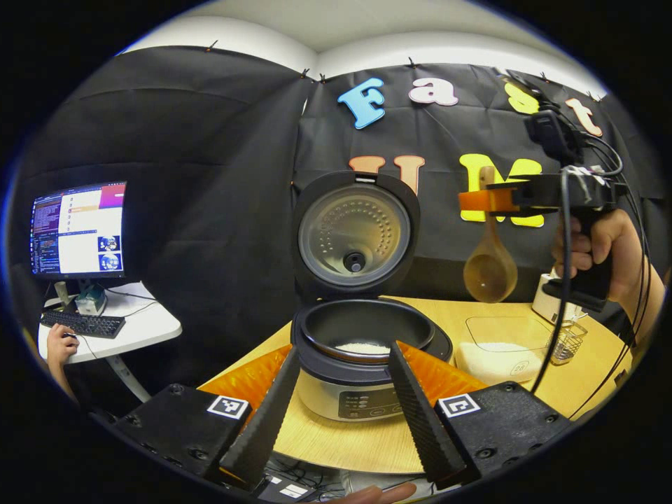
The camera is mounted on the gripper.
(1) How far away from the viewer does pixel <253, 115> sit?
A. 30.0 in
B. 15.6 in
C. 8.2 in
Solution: A
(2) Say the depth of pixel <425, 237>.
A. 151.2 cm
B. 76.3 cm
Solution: B
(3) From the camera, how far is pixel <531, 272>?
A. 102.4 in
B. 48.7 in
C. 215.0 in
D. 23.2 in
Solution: D
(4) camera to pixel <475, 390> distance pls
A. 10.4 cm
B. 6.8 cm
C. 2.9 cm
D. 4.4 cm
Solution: B
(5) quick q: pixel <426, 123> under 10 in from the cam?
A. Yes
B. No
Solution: B
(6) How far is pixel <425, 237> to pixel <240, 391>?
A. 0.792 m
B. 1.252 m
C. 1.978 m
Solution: A
